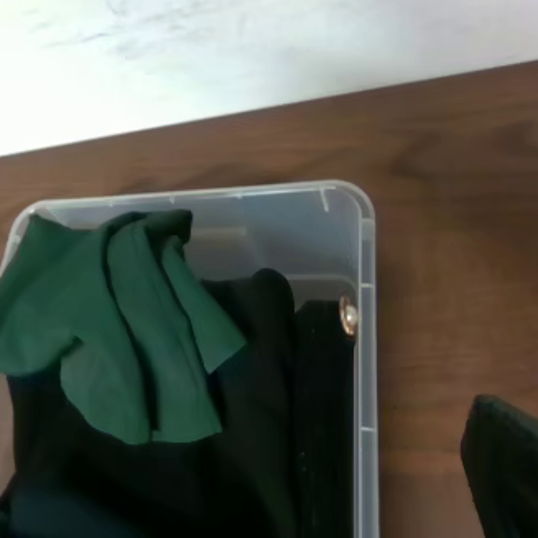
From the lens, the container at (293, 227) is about 394 mm away.
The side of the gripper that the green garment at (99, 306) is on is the left.
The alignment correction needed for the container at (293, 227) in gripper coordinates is 67 mm right and 85 mm down.
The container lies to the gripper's right.
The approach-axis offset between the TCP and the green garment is 211 mm.
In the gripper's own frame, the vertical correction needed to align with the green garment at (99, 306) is 104 mm down.
